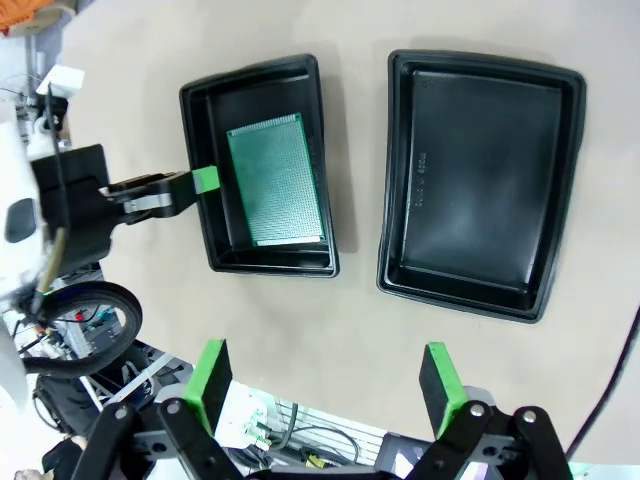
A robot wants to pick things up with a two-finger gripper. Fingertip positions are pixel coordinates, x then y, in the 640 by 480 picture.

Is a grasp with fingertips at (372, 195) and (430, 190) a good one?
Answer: Yes

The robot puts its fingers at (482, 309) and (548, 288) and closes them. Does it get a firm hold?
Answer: No

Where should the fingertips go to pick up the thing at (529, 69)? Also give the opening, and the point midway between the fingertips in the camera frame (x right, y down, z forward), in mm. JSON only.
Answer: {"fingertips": [[536, 196], [576, 204]], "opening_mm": 33, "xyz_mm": [177, -37, 225]}

